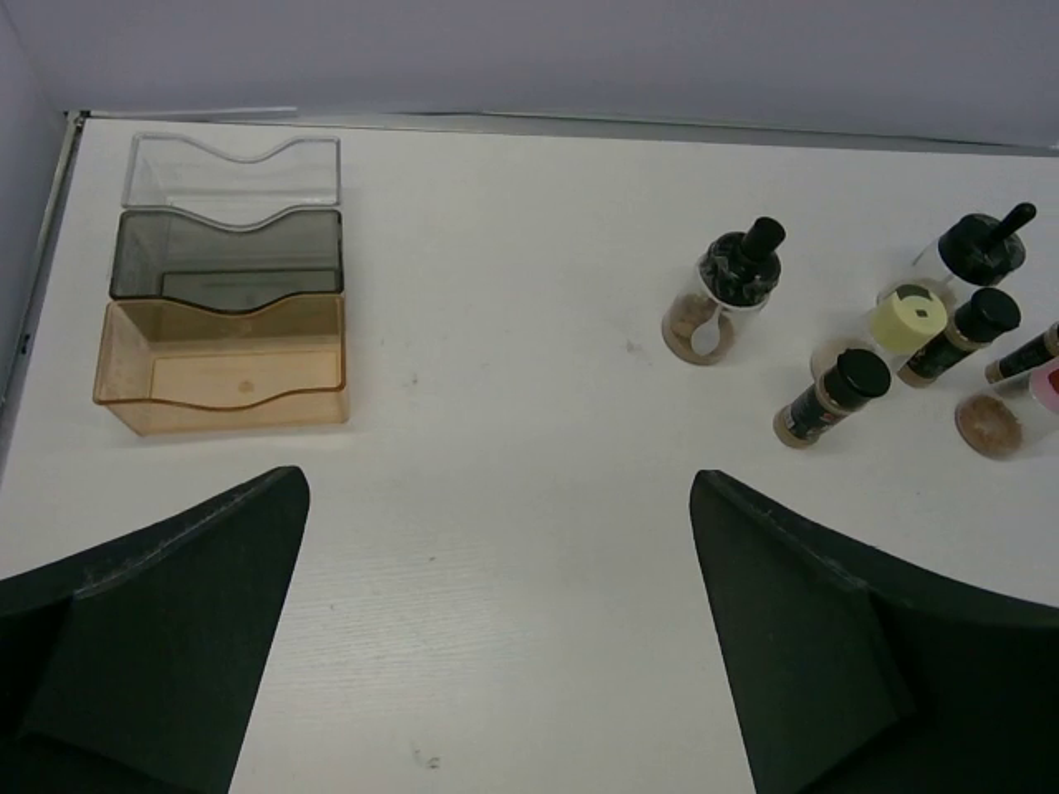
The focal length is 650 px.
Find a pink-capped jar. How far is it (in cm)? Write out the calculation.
Pixel: (1013, 414)
Edges: (1002, 380), (1029, 448)
Apparent span = sqrt((1029 - 1002)^2 + (448 - 380)^2) = 73 px
Physical span: about 6.6 cm
Distance = focal length * physical span / apparent span = 650 * 6.6 / 73 = 58.8 cm
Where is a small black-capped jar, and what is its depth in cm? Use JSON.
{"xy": [857, 379], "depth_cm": 45.8}
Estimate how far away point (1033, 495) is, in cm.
55.8
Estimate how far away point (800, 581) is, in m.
0.091
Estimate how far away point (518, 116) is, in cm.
68.7
